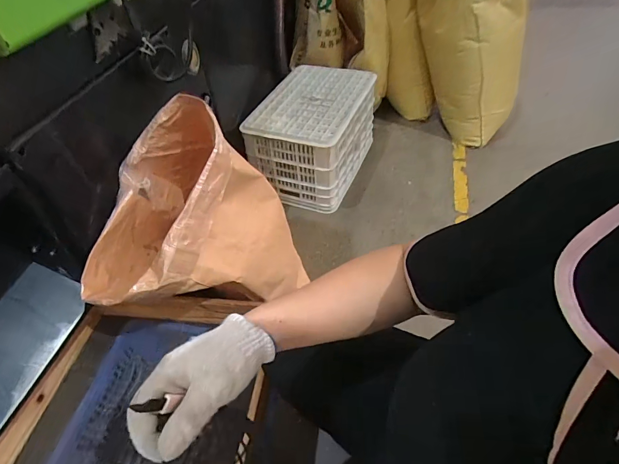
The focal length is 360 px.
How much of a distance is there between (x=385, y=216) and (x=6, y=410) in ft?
3.600

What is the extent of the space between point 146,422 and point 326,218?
1.050 m

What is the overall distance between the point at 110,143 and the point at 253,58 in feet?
3.064

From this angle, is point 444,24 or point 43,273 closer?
point 43,273

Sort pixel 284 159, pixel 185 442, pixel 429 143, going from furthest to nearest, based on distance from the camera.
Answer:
pixel 429 143 > pixel 284 159 > pixel 185 442

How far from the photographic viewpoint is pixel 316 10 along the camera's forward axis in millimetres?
1285

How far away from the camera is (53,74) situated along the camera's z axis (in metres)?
0.573

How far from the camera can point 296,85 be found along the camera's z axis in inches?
52.69

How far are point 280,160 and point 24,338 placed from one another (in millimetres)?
846

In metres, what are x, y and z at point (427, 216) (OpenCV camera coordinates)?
(0.404, -0.057, 1.259)

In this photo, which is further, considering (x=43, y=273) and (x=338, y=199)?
(x=338, y=199)

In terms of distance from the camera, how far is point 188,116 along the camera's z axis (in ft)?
2.267

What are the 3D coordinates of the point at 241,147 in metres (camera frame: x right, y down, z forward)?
(-0.253, -0.316, 1.309)

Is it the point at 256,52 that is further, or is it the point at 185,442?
the point at 256,52

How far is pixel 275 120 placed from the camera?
1206mm

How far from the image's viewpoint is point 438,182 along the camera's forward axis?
1366mm

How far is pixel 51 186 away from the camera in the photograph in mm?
575

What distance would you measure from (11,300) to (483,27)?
1522 mm

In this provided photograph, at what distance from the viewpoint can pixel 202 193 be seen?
1.961 ft

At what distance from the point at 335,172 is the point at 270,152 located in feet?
0.770

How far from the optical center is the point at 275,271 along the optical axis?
773mm

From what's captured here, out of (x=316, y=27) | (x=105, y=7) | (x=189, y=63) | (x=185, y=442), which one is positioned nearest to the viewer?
(x=185, y=442)

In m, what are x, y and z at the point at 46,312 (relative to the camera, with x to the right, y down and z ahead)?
(-0.522, 0.158, 0.683)
